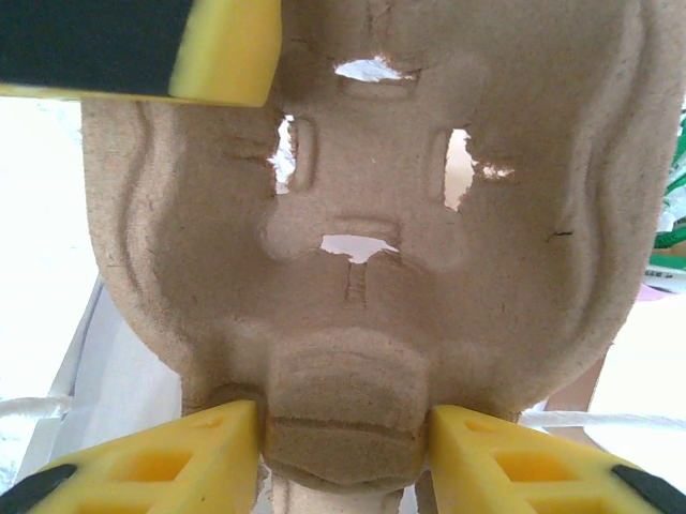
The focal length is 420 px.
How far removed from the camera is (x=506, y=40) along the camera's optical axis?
0.074m

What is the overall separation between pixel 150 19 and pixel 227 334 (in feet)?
0.191

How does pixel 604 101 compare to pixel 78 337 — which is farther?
pixel 78 337

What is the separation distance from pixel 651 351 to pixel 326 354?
47.1 cm

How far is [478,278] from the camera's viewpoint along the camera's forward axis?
3.66 inches

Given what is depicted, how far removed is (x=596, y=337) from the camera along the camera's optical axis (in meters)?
0.080

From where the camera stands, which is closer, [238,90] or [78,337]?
[238,90]

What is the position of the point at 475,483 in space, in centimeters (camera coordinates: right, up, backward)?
(2.0, -3.3, -6.3)

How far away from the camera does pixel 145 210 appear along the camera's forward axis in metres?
0.075

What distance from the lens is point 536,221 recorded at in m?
0.083

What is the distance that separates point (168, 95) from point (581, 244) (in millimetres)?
73

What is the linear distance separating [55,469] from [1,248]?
39.7cm

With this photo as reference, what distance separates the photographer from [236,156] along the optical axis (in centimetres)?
8.7

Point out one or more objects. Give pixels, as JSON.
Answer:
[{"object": "brown pulp cup carrier", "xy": [364, 268]}]

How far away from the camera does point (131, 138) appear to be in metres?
0.071

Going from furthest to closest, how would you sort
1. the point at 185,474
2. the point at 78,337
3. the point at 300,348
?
1. the point at 78,337
2. the point at 300,348
3. the point at 185,474

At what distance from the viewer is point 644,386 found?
41.2 cm

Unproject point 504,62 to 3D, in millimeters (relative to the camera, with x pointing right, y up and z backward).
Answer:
(29, 36, -77)
